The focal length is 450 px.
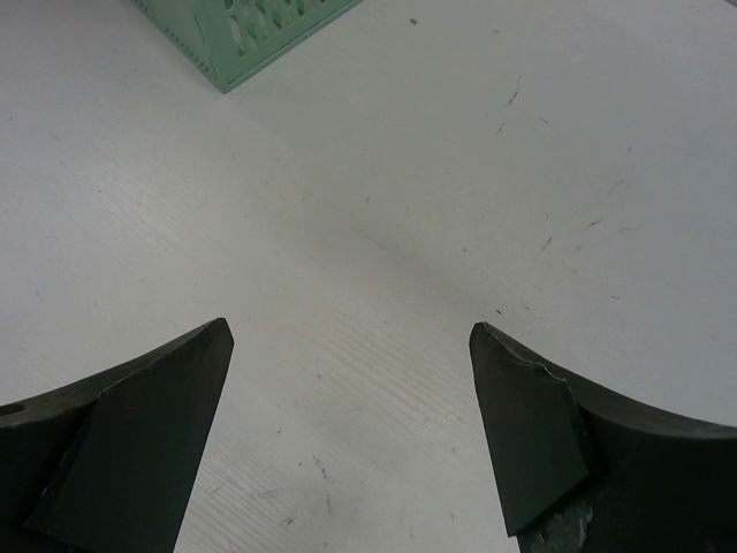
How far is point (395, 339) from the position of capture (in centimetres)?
31.4

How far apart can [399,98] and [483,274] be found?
0.16 meters

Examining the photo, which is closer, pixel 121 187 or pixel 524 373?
pixel 524 373

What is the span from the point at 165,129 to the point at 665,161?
0.41 meters

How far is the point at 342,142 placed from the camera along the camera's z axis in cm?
35.7

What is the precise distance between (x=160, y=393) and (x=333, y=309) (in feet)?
0.71

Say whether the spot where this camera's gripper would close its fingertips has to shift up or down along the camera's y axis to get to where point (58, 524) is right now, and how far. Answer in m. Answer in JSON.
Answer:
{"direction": "down", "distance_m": 0.021}

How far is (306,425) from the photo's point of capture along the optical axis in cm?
29.3

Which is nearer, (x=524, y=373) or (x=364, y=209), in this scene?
(x=524, y=373)

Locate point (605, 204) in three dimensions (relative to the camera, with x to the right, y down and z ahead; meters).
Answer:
(0.188, -0.063, 0.356)

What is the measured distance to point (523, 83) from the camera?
0.39 metres

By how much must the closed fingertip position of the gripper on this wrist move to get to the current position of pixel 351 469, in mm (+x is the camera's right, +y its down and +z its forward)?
(-5, 102, 138)

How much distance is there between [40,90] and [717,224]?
55.0 cm

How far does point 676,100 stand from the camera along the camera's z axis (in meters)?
0.39

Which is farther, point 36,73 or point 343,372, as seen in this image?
point 36,73

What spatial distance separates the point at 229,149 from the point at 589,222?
28.6 centimetres

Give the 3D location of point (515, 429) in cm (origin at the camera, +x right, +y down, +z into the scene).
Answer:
(3.5, 3.5, 10.8)

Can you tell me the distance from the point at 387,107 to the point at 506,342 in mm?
294

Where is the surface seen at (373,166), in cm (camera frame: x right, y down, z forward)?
(0.4, -9.1, 35.2)

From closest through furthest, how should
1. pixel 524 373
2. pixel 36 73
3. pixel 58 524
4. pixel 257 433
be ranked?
pixel 58 524, pixel 524 373, pixel 257 433, pixel 36 73

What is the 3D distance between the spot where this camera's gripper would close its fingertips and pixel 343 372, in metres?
0.16

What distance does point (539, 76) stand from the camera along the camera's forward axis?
15.30 inches

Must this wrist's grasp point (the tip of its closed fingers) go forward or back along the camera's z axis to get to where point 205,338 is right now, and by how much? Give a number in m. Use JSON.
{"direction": "back", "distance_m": 0.020}

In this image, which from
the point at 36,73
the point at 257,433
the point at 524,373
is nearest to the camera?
the point at 524,373

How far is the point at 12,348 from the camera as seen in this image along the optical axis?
0.29 m

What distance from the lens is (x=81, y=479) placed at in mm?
73

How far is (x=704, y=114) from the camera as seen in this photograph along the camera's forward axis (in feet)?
1.27
